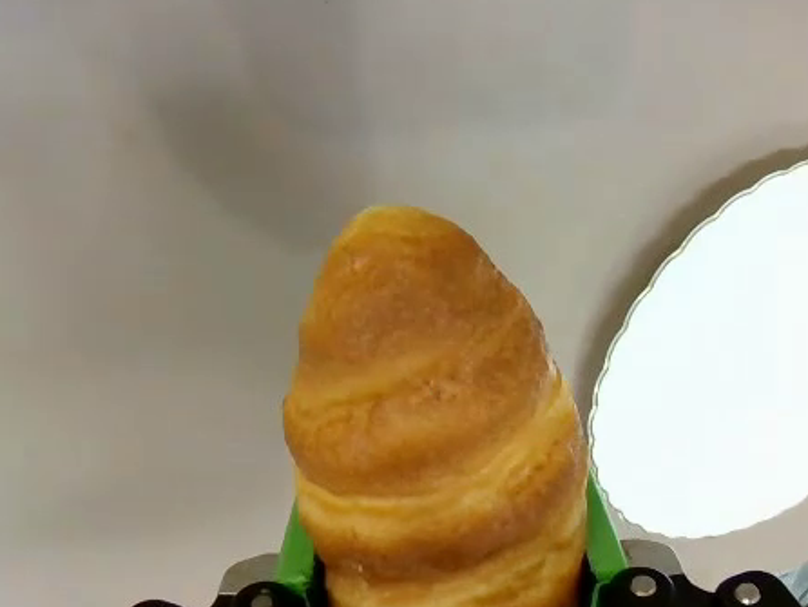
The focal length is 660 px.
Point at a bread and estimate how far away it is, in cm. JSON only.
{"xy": [433, 430], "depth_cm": 9.7}
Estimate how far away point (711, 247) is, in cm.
24.4
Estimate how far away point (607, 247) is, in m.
0.250
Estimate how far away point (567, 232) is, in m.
0.244
